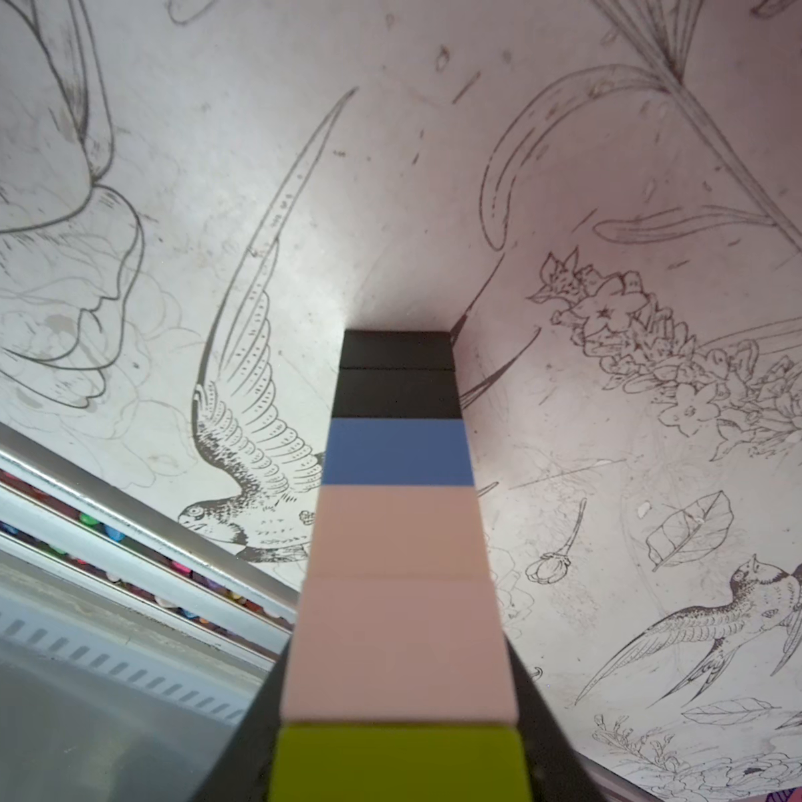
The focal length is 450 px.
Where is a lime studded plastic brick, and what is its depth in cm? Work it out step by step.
Location: (333, 761)
Endpoints: (274, 763), (524, 763)
Size in pixels = 524 − 274 = 250 px
Physical size ≈ 3.2 cm
Depth = focal length × physical size ÷ size in pixels = 450 × 3.2 ÷ 250 = 5.8 cm
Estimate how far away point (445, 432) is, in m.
0.101
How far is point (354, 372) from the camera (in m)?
0.119
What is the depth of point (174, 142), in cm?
10.8
